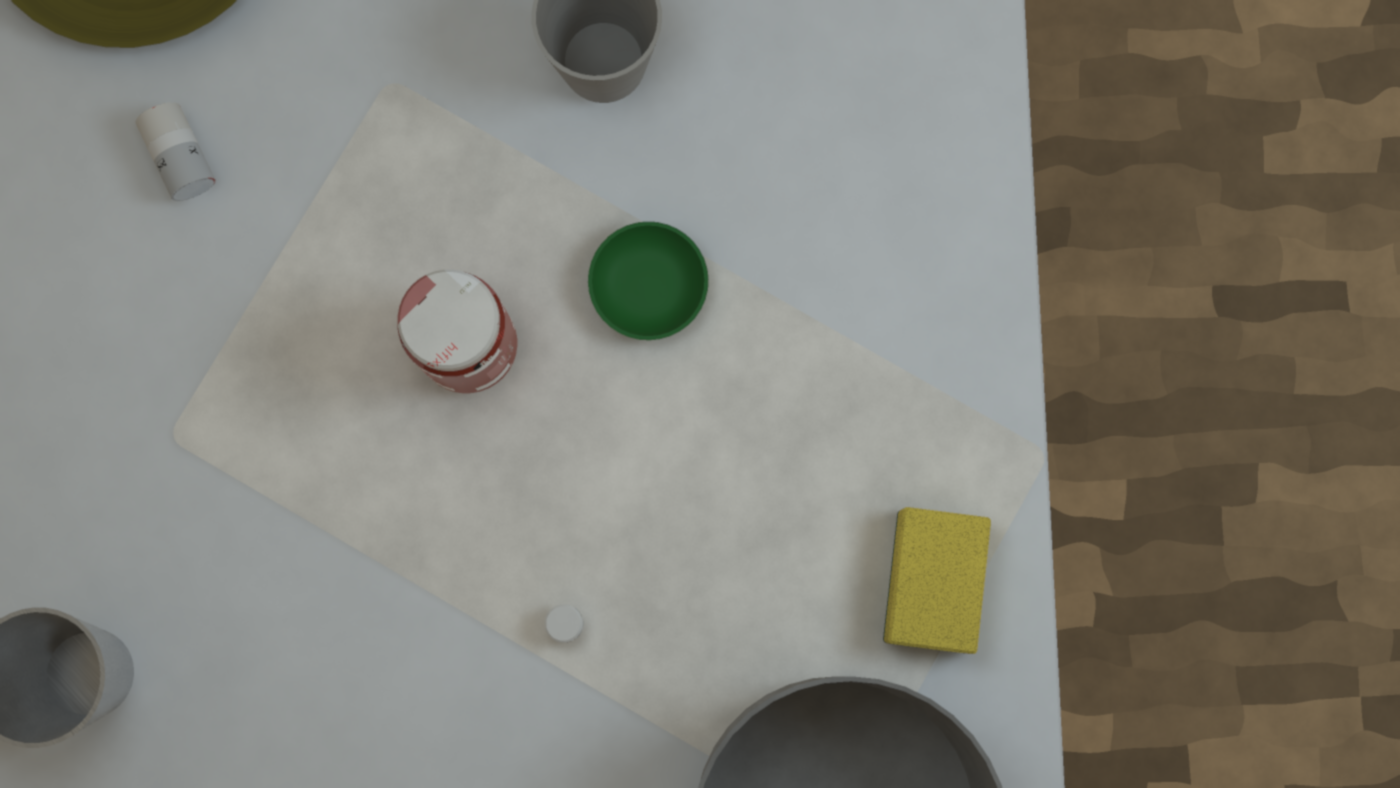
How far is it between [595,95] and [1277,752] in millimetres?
1069

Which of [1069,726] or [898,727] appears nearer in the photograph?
[898,727]

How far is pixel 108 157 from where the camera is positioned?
1328 millimetres

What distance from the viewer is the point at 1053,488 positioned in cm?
194.3

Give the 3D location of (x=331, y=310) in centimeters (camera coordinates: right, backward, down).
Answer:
(-25.9, -131.4, -5.9)

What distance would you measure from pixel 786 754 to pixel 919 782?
0.092 m

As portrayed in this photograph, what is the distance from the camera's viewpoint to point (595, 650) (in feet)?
4.218

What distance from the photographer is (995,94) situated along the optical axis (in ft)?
4.388

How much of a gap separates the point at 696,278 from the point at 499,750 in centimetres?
35.3

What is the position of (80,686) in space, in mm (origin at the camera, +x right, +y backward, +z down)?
(-424, -1278, 200)

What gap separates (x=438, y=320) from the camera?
119.9cm

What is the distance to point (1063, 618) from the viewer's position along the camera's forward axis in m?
1.926

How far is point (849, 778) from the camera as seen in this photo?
1272 millimetres

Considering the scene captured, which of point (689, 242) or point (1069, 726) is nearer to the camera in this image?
point (689, 242)

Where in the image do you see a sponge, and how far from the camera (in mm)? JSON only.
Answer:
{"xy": [937, 580], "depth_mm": 1256}

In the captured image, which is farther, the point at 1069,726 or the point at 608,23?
the point at 1069,726

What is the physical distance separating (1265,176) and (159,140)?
47.11 inches

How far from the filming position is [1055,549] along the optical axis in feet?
6.348
